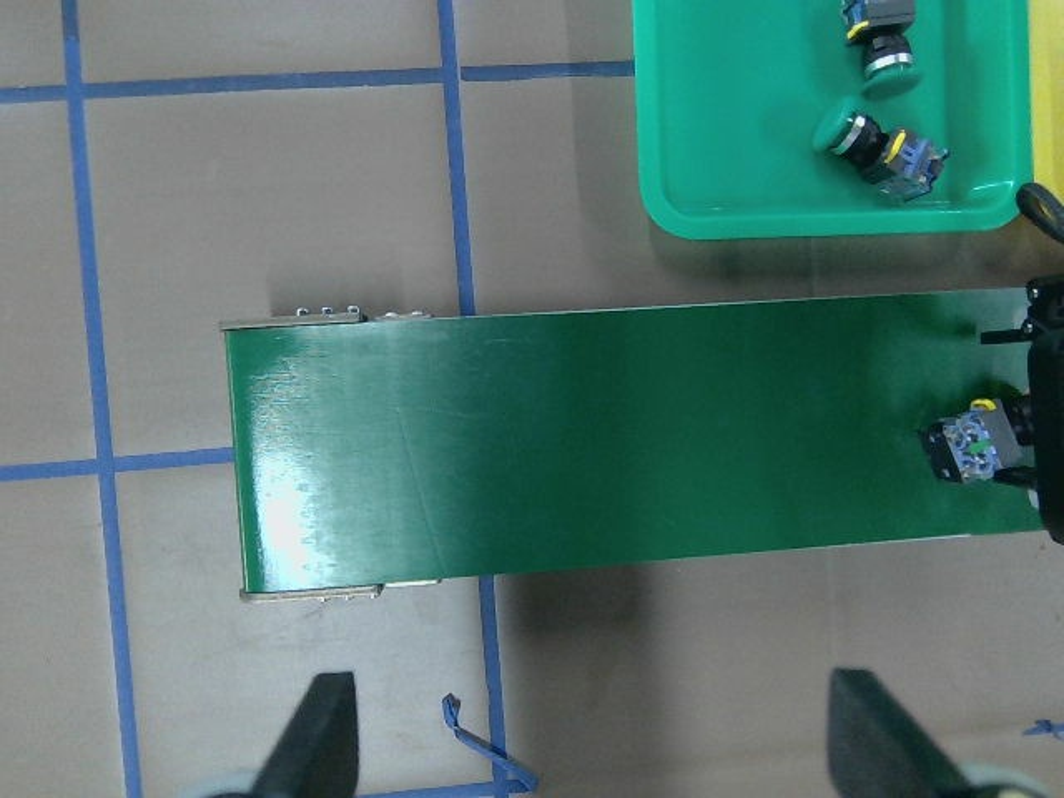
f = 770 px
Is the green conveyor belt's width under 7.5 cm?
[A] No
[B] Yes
[A]
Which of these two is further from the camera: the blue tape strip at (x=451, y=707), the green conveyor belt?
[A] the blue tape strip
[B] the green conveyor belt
[A]
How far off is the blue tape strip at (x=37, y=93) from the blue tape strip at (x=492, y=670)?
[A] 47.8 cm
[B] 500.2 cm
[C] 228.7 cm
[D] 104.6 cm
[A]
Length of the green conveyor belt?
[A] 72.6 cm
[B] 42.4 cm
[B]
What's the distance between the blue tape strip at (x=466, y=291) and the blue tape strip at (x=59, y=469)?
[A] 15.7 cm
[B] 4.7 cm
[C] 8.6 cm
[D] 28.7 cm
[D]
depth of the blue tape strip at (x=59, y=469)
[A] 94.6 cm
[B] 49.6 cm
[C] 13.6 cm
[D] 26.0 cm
[B]
